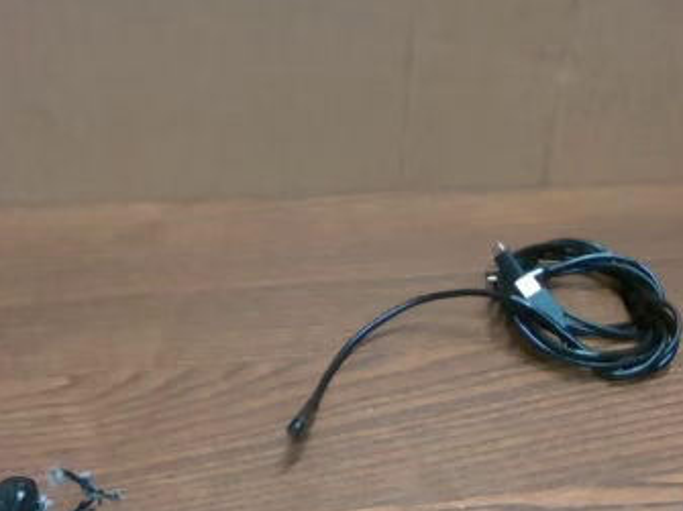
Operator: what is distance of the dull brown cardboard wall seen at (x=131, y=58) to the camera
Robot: 22.0 inches
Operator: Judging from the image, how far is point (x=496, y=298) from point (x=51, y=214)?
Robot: 15.3 inches
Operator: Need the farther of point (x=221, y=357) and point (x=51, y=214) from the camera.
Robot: point (x=51, y=214)
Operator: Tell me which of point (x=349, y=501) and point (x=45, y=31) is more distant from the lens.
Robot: point (x=45, y=31)
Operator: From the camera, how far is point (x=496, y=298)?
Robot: 16.7 inches
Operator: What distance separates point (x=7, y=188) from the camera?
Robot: 23.4 inches
